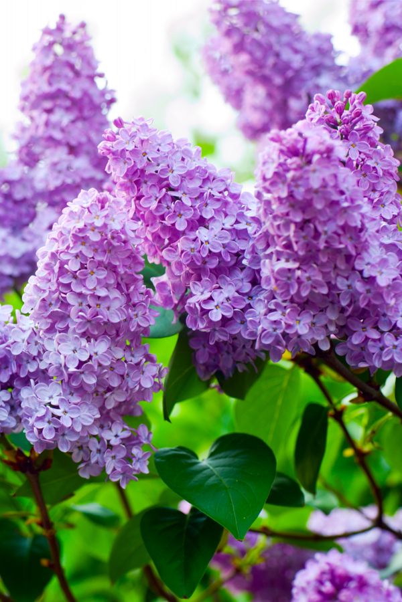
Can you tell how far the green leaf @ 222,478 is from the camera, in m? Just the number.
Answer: 0.623
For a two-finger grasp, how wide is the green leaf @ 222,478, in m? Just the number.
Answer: 0.063
